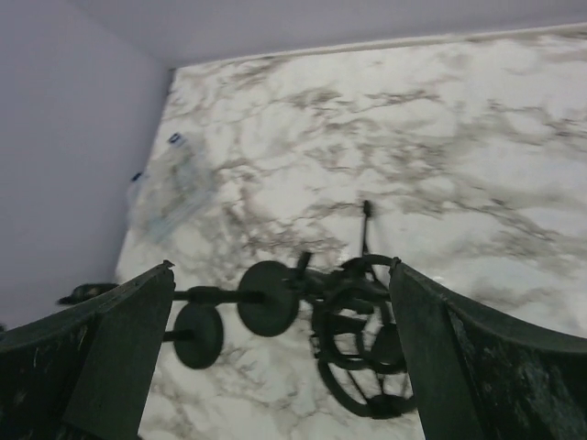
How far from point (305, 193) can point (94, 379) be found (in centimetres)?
46.1

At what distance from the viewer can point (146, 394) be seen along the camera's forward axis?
0.119 m

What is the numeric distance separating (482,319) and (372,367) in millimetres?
135

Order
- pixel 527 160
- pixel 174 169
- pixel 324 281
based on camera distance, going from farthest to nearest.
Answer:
pixel 174 169 > pixel 527 160 > pixel 324 281

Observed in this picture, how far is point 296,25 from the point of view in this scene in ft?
1.791

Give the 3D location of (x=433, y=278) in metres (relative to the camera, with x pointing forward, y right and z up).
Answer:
(0.415, 0.159, -0.065)

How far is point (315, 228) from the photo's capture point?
20.30 inches

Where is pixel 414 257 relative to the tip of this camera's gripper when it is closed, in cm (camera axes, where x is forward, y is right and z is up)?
(28.2, 14.8, -2.3)

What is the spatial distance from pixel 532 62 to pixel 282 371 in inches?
19.37

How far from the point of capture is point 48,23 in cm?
63.9

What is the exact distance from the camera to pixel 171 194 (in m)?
0.699

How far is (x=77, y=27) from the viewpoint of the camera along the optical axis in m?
0.676

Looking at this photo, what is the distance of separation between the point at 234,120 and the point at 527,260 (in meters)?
0.507

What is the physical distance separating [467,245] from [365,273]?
8.59 inches

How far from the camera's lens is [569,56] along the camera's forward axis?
38.4 cm

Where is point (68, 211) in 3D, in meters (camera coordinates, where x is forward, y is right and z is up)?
(0.714, -0.455, 0.021)

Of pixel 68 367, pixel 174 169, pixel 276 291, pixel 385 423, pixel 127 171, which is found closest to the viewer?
pixel 68 367

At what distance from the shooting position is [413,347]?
116 millimetres

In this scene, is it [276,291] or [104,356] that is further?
[276,291]

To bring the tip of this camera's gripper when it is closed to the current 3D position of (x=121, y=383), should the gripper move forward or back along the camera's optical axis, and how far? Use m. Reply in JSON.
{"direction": "back", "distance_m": 0.048}

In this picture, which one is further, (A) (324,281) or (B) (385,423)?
(B) (385,423)

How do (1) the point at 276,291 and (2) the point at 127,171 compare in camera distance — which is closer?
(1) the point at 276,291

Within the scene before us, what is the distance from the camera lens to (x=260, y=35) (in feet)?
1.974

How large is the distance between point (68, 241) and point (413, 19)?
73.1 cm

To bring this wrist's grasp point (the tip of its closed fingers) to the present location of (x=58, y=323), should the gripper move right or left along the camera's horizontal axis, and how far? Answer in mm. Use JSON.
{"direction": "left", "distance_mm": 51}

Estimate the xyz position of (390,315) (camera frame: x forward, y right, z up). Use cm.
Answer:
(20.8, 5.5, -5.4)

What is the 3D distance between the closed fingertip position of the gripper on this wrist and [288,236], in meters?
0.388
